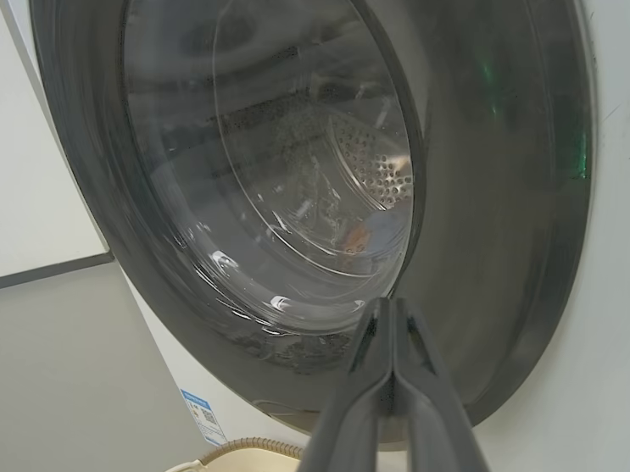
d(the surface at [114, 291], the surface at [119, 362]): 42 cm
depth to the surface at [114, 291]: 130 cm
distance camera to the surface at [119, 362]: 93 cm
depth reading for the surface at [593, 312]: 22 cm
